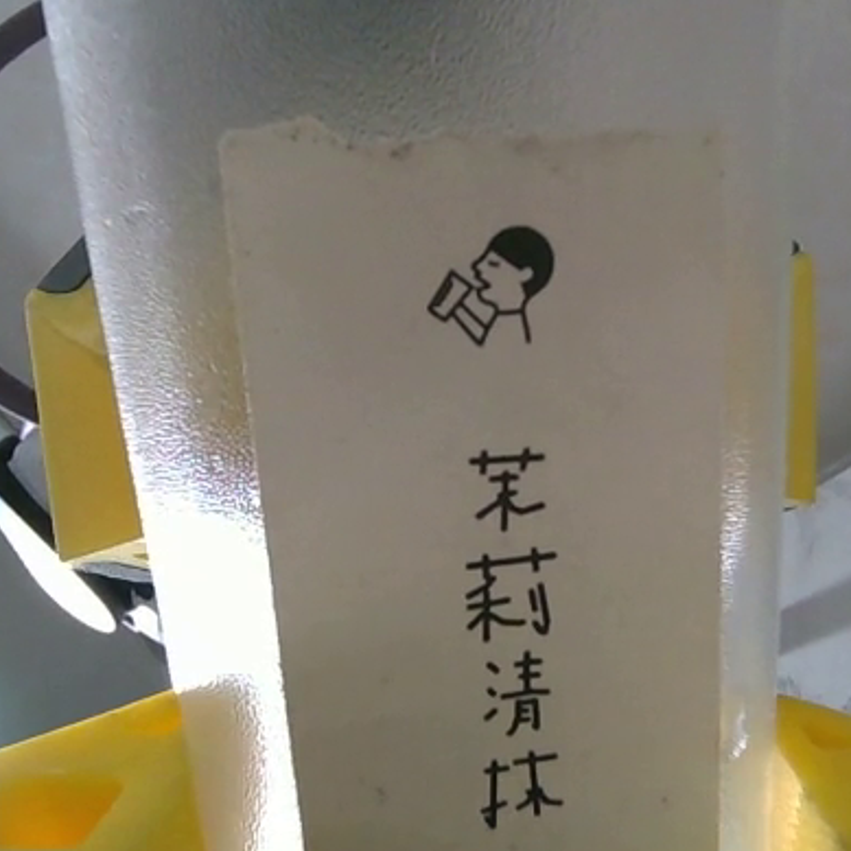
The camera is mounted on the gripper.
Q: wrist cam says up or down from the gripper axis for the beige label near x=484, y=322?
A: Up.
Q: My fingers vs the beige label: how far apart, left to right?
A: Left: 0.1 cm.
